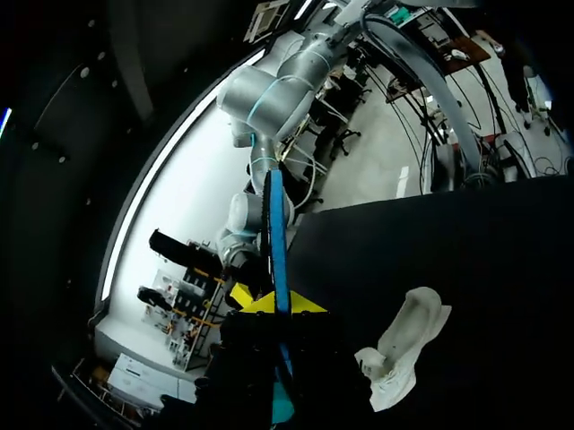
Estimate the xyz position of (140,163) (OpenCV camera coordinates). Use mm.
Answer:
(-2362, -918, 2321)

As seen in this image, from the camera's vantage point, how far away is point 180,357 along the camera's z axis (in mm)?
2297

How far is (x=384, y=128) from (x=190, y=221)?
331.6 cm

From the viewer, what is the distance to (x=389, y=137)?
199.1 cm

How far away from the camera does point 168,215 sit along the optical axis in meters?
2.743

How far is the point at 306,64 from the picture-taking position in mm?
336

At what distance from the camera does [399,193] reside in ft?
4.990

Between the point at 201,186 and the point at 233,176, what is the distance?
0.597 meters

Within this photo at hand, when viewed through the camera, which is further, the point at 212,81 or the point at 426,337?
the point at 212,81

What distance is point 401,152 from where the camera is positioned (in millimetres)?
1685

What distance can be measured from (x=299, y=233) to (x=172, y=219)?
2.621 metres

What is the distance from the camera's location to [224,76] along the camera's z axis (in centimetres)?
280.8

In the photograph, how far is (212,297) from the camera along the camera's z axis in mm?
2529

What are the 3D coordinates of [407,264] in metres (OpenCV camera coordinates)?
(0.297, 0.109, 0.382)

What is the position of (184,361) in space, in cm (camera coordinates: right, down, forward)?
(-178.0, 249.7, 227.5)

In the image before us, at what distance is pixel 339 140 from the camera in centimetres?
290.1

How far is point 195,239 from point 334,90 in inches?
162.13

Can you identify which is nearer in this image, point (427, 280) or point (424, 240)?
point (427, 280)

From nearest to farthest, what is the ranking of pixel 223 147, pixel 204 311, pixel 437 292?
pixel 437 292, pixel 204 311, pixel 223 147

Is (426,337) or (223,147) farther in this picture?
(223,147)

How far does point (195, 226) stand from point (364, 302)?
9.838 ft

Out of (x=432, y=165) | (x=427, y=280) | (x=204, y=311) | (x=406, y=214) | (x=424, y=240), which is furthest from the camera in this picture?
(x=204, y=311)

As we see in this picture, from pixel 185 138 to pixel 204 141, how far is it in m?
0.382
